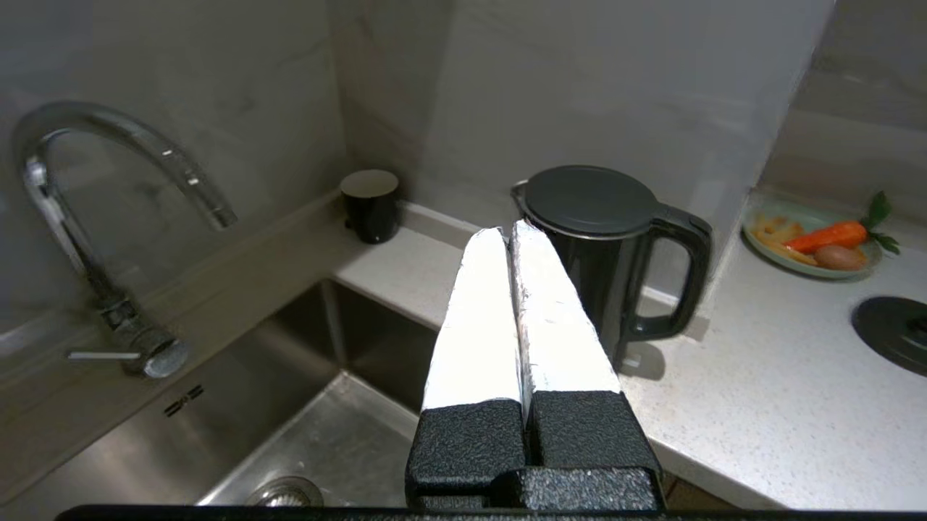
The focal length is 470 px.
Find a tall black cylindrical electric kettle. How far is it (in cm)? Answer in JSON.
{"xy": [600, 215], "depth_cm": 43.0}
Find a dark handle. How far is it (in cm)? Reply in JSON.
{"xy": [681, 226], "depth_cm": 42.3}
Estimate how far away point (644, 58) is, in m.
0.475
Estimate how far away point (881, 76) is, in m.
0.692
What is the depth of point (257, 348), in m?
0.654
